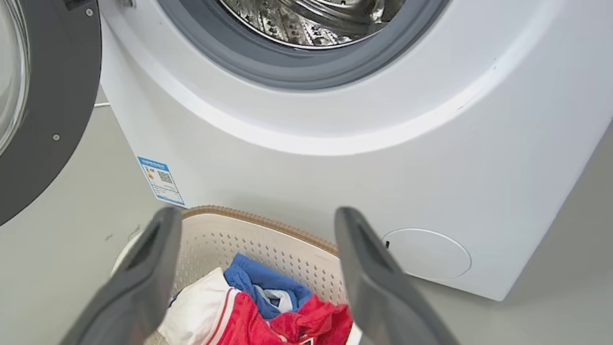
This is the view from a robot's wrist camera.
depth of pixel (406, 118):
434 mm.
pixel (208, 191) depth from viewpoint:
643 mm.
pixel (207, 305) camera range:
497 mm.
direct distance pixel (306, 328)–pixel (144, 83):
391 mm.
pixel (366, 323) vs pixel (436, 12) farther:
Pixel (436, 12).
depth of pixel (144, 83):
524 mm.
